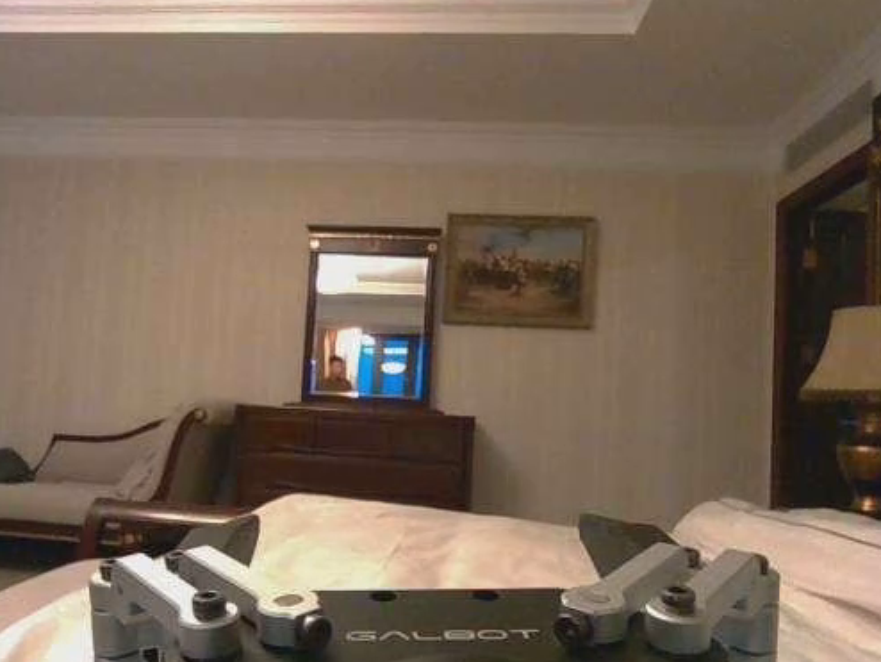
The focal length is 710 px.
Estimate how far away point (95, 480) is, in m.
3.615
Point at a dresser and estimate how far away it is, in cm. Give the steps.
Position in the image: (389, 455)
Edge pixels: (237, 454), (472, 459)
Size in pixels = √((472 − 237)² + (459 − 454)²) = 235 px
Physical size ≈ 106.4 cm
Distance from the camera = focal length × physical size ÷ size in pixels = 710 × 106.4 ÷ 235 = 321.5 cm
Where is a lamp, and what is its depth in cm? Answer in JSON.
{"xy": [872, 366], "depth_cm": 218.4}
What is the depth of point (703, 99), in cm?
323.9
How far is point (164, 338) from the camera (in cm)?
373.6
